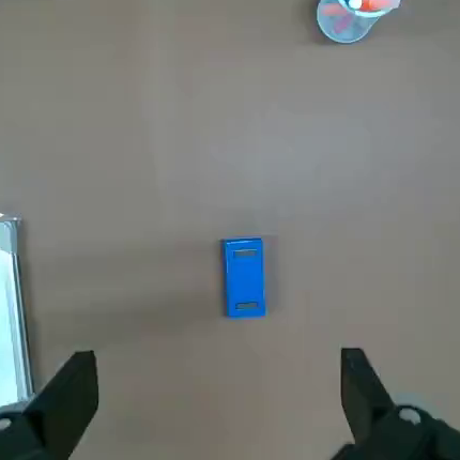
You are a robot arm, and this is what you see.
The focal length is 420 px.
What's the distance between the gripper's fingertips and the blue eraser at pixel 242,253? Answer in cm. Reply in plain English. Distance from the claw tips to the blue eraser at pixel 242,253 is estimated at 40.5 cm.
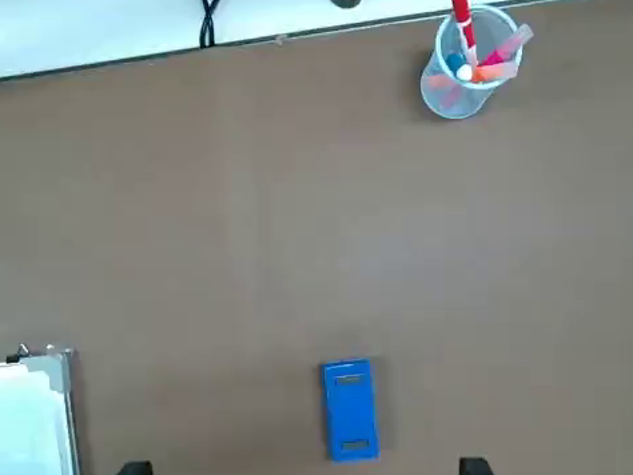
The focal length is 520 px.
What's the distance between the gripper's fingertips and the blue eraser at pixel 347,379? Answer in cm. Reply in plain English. Distance from the claw tips to the blue eraser at pixel 347,379 is estimated at 41.6 cm.
